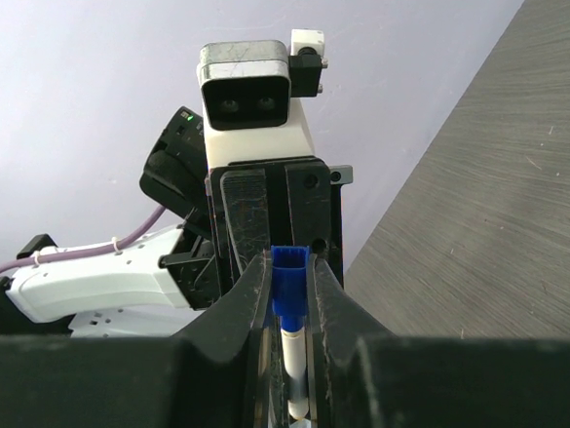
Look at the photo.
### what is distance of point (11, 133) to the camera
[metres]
0.641 metres

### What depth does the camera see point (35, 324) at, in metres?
0.398 metres

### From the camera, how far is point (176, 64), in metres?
0.655 metres

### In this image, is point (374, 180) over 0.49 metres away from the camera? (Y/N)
Y

